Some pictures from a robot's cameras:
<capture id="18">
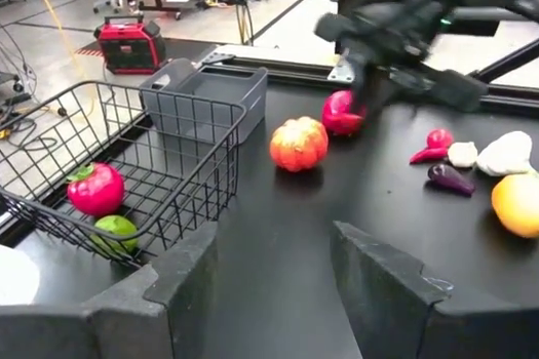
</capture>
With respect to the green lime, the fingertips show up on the right side of the frame.
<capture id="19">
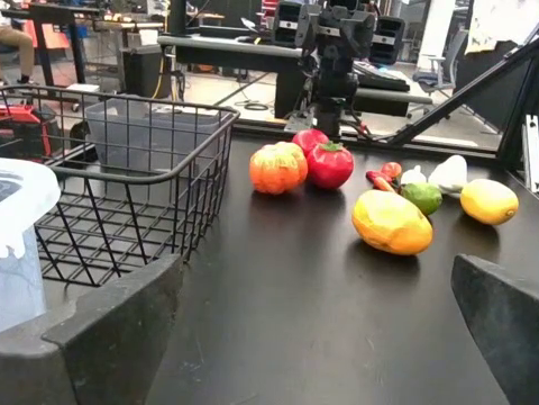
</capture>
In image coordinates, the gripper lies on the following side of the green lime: left.
